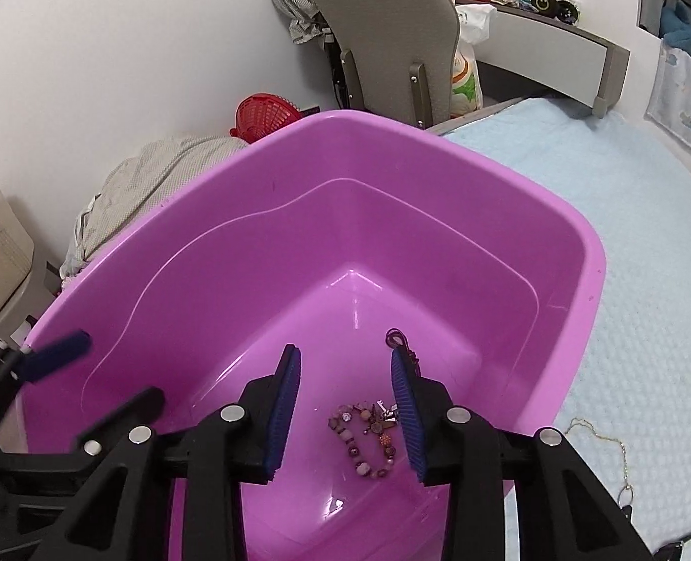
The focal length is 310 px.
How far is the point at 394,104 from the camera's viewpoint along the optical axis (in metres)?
0.739

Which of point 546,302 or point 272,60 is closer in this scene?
point 546,302

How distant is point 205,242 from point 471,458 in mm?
229

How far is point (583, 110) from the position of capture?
602 millimetres

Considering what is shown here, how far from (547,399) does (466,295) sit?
170 millimetres

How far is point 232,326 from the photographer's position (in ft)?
0.958

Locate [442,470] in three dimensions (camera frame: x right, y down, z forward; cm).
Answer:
(2.3, 4.6, 6.2)

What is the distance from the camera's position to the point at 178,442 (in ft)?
0.222

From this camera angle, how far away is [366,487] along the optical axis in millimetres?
231

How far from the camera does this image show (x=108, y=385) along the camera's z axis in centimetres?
20.1

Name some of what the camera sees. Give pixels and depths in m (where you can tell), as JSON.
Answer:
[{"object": "thin gold chain", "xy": [606, 440]}, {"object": "beaded bracelet", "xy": [369, 435]}, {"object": "light blue bedcover", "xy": [647, 268]}, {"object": "red basket", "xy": [268, 114], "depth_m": 0.841}, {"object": "grey chair", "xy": [389, 26], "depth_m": 0.515}]

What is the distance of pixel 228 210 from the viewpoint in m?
0.227

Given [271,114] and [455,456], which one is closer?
[455,456]

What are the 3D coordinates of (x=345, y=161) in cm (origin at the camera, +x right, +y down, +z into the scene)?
(0.0, -10.7, 26.6)

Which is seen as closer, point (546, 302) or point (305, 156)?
point (546, 302)

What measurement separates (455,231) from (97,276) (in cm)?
27.1

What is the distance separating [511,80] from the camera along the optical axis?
2.176ft

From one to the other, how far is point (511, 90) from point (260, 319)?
904 mm
